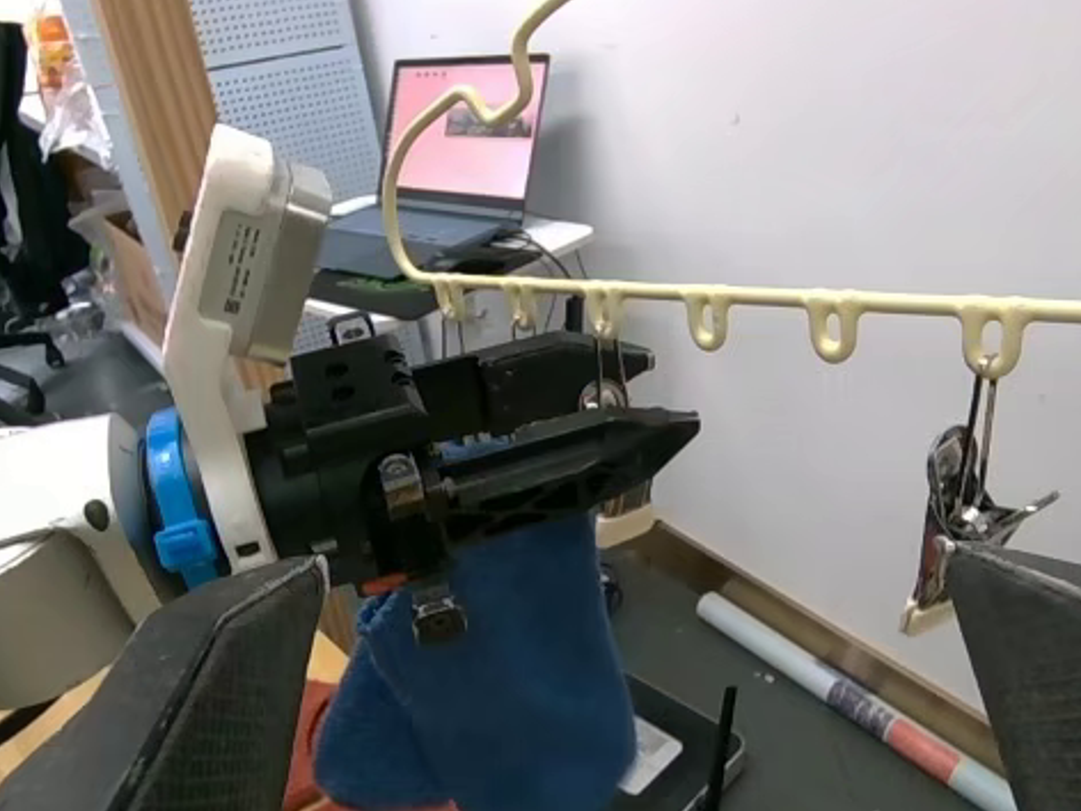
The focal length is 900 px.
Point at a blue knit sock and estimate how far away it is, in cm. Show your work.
Position in the image: (516, 743)
Edges: (324, 727), (620, 665)
Apparent size = sqrt((620 - 324)^2 + (727 - 665)^2) = 302 px
Physical size: about 10.4 cm
Depth = focal length * physical size / apparent size = 900 * 10.4 / 302 = 31.0 cm
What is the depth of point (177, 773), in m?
0.066
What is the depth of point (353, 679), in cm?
29.4
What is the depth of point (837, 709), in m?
1.210
